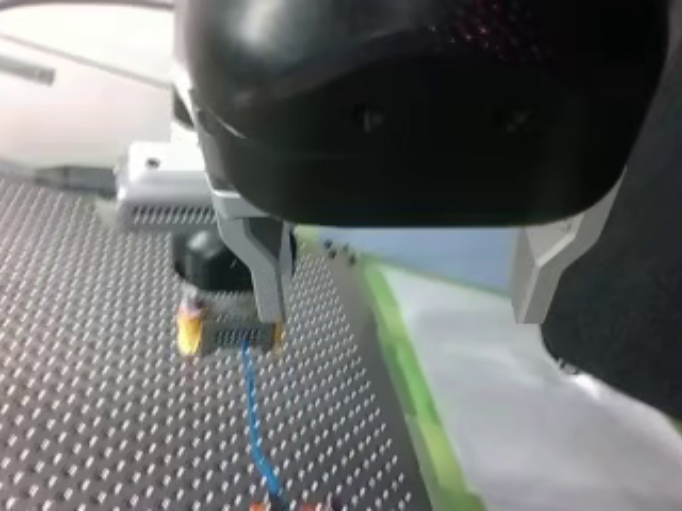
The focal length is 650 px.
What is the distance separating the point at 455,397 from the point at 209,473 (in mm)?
304

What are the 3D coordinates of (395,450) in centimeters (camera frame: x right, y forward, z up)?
(4.7, 55.7, -17.0)

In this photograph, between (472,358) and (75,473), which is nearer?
(75,473)

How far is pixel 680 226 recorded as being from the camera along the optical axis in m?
0.786

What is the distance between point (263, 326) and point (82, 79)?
3.070 feet

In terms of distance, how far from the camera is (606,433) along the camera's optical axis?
0.745m

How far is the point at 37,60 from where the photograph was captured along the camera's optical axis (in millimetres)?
1139

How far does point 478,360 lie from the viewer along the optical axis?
30.64 inches

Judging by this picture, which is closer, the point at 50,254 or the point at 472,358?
the point at 50,254

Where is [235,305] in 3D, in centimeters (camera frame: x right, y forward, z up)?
(-6.4, 39.4, -3.1)

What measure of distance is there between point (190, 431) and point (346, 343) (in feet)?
0.768

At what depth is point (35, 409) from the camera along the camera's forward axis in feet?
1.498

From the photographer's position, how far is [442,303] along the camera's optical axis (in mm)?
882

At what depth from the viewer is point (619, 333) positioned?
2.793ft

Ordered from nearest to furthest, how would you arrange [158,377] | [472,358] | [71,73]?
[158,377] < [472,358] < [71,73]

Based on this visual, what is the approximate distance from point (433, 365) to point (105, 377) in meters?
0.358

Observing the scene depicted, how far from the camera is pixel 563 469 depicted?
2.083 feet

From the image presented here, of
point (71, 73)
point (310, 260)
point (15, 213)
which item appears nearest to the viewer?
point (15, 213)

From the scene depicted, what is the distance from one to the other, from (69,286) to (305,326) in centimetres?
23.4

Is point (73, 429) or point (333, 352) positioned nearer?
point (73, 429)

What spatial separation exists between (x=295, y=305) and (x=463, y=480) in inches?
10.51

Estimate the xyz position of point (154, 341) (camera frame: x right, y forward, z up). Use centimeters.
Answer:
(-16.4, 57.3, -7.6)

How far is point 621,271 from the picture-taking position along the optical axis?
838mm
